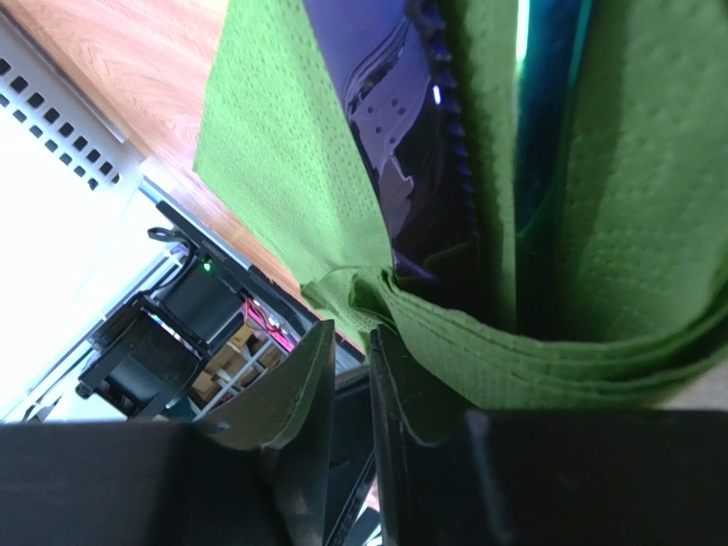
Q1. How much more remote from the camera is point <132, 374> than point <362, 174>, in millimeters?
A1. about 299 millimeters

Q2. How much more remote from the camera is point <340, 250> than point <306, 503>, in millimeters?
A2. about 51 millimeters

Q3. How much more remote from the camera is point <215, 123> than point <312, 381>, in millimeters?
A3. about 28 millimeters

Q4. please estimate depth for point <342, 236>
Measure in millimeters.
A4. about 120 millimeters

